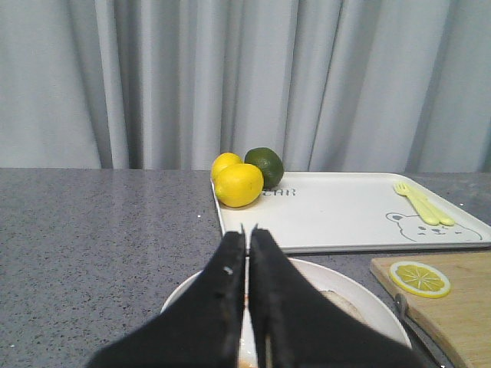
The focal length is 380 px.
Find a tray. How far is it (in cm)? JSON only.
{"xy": [317, 212], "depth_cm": 57.9}
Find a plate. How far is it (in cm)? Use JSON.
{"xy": [379, 317], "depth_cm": 32.9}
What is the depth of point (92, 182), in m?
0.641
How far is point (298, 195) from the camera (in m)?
0.638
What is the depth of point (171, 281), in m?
0.396
